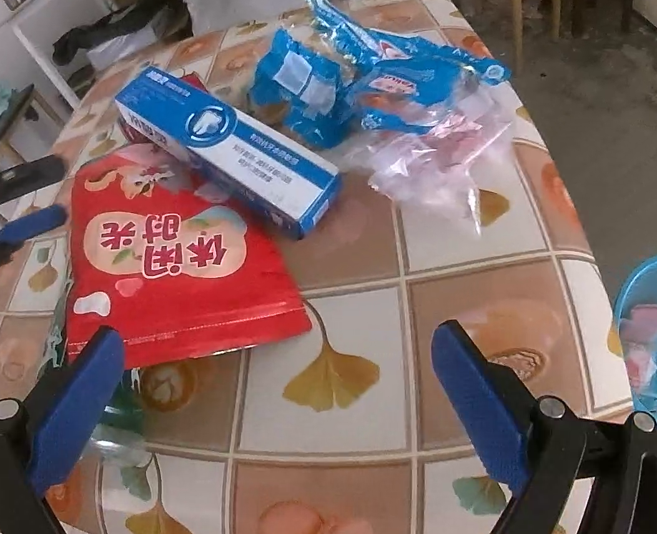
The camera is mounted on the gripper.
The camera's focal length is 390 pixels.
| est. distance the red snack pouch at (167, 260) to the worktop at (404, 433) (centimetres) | 16.6 |
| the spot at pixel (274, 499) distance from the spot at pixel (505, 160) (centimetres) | 25.9 |
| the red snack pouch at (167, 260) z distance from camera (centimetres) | 21.7 |
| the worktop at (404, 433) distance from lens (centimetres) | 17.9 |
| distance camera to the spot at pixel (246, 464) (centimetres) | 18.6 |
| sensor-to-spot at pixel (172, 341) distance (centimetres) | 19.4 |
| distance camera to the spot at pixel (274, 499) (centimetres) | 17.4 |
